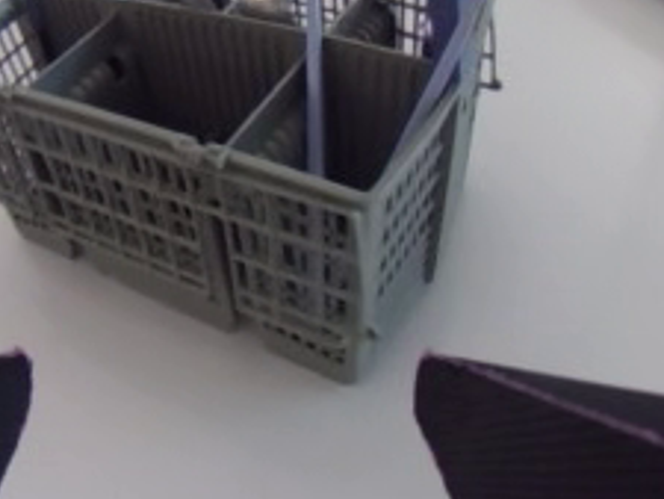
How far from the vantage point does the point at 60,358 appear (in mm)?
292

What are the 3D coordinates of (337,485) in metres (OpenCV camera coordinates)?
(0.004, 0.093, 0.254)

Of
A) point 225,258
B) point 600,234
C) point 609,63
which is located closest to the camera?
point 225,258

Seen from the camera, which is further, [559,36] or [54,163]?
[559,36]

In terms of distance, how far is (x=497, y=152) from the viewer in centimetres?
37.8

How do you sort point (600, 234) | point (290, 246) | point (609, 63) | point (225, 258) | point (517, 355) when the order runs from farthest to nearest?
point (609, 63) → point (600, 234) → point (517, 355) → point (225, 258) → point (290, 246)

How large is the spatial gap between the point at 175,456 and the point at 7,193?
0.505 ft

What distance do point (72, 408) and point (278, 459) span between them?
0.095m

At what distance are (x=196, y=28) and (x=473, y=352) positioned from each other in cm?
18.7

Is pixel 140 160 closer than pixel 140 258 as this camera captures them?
Yes

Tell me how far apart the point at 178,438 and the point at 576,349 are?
180 millimetres

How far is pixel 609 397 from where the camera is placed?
75 millimetres

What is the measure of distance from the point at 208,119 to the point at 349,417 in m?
0.150

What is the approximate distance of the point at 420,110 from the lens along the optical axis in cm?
22.2

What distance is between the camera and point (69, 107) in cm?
23.3

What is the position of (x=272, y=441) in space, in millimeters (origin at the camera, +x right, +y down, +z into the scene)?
(-23, 79, 266)

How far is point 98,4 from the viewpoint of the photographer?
0.277m

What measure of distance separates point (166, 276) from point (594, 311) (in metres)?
0.201

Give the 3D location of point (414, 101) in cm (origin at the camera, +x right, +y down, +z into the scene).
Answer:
(3.3, -5.6, 25.3)

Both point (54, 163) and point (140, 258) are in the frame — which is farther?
point (140, 258)

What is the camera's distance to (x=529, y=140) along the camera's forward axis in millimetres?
385

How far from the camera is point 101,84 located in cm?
28.3

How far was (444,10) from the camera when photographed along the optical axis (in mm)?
211
